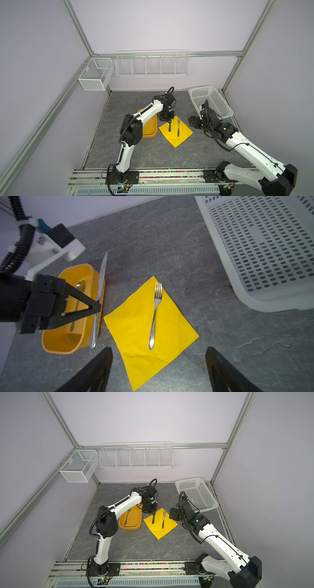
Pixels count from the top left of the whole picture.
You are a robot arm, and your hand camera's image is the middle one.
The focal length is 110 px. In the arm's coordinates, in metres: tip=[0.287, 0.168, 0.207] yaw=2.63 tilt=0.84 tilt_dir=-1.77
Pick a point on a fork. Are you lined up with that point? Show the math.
Fork: at (155, 314)
Spot straight below the gripper: (182, 337)
Gap right in the picture ≈ -0.068 m
Gap up in the picture ≈ 0.054 m
Picture right, in the arm's axes = (cos(yaw), sin(yaw)) = (cos(2.63), sin(2.63)) = (-0.872, 0.490)
Picture up, in the arm's axes = (-sin(yaw), cos(yaw)) = (-0.490, -0.872)
Move = gap right × picture right + gap up × picture up = -0.068 × (-0.872, 0.490) + 0.054 × (-0.490, -0.872) = (0.033, -0.080) m
Goal = tip + move = (0.287, 0.168) + (0.033, -0.080) = (0.320, 0.088) m
Distance to move = √(0.033² + (-0.080)²) = 0.087 m
Lined up (within 0.02 m)? 0.087 ≥ 0.02, so no
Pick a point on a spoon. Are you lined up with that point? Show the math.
Spoon: at (80, 285)
Spot straight below the gripper: (182, 337)
Gap right in the picture ≈ -0.357 m
Gap up in the picture ≈ 0.162 m
Picture right, in the arm's axes = (cos(yaw), sin(yaw)) = (cos(2.63), sin(2.63)) = (-0.872, 0.490)
Picture up, in the arm's axes = (-sin(yaw), cos(yaw)) = (-0.490, -0.872)
Move = gap right × picture right + gap up × picture up = -0.357 × (-0.872, 0.490) + 0.162 × (-0.490, -0.872) = (0.232, -0.316) m
Goal = tip + move = (0.287, 0.168) + (0.232, -0.316) = (0.519, -0.148) m
Distance to move = √(0.232² + (-0.316)²) = 0.392 m
Lined up (within 0.02 m)? 0.392 ≥ 0.02, so no
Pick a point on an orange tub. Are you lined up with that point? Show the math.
Orange tub: at (59, 347)
Spot straight below the gripper: (182, 337)
Gap right in the picture ≈ -0.370 m
Gap up in the picture ≈ -0.030 m
Picture right, in the arm's axes = (cos(yaw), sin(yaw)) = (cos(2.63), sin(2.63)) = (-0.872, 0.490)
Picture up, in the arm's axes = (-sin(yaw), cos(yaw)) = (-0.490, -0.872)
Move = gap right × picture right + gap up × picture up = -0.370 × (-0.872, 0.490) + (-0.030) × (-0.490, -0.872) = (0.337, -0.155) m
Goal = tip + move = (0.287, 0.168) + (0.337, -0.155) = (0.624, 0.013) m
Distance to move = √(0.337² + (-0.155)²) = 0.371 m
Lined up (within 0.02 m)? 0.371 ≥ 0.02, so no
